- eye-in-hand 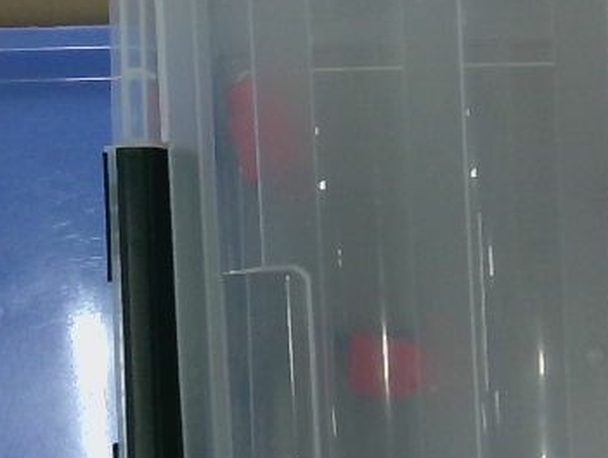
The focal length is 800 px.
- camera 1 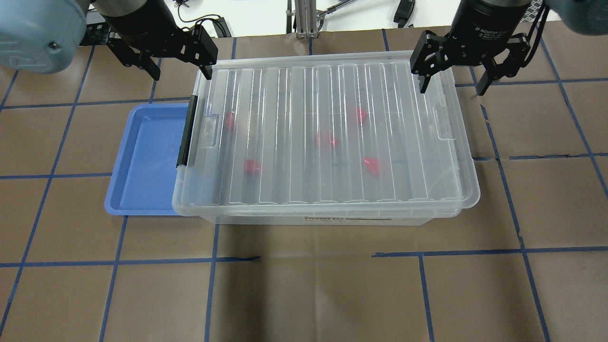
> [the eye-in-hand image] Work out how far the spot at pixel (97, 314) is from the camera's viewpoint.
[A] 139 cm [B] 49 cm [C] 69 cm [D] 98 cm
[B] 49 cm
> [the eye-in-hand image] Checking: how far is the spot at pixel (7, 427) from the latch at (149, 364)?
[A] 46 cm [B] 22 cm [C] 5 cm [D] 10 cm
[B] 22 cm
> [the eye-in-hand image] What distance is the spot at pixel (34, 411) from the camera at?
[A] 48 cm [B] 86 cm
[A] 48 cm
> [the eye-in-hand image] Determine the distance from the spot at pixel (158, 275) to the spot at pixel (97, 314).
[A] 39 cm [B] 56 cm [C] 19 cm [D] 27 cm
[C] 19 cm
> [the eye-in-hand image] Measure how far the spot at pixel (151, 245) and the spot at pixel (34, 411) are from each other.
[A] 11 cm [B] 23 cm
[B] 23 cm
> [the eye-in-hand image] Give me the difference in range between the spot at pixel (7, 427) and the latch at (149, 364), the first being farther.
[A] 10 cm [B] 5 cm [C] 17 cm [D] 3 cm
[C] 17 cm
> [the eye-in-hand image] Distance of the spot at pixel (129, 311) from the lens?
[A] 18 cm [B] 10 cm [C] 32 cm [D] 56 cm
[C] 32 cm
